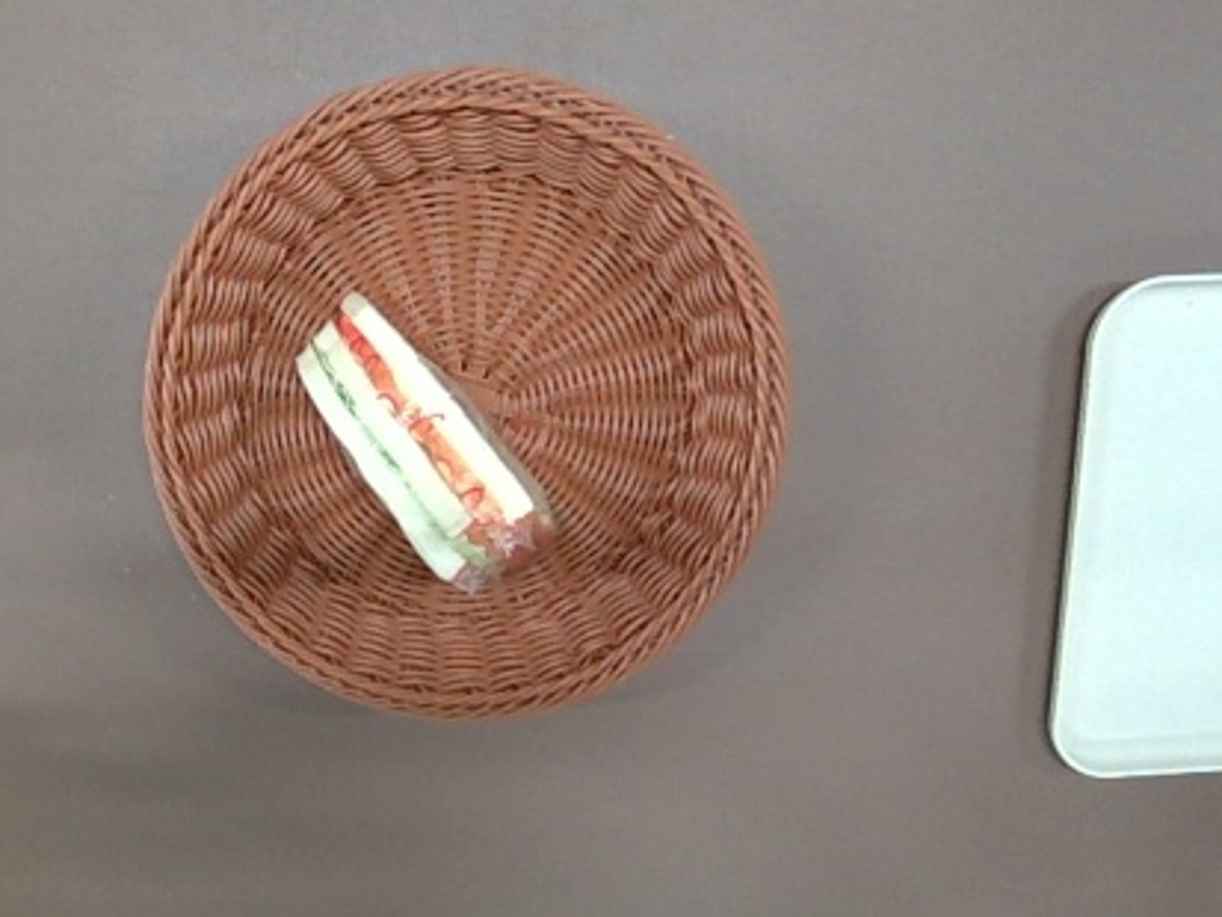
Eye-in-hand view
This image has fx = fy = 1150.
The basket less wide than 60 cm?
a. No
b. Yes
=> b. Yes
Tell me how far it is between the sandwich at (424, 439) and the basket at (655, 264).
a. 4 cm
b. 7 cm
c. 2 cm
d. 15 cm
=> d. 15 cm
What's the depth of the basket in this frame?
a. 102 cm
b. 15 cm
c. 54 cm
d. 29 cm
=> c. 54 cm
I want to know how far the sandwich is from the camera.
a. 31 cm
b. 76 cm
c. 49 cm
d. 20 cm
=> c. 49 cm
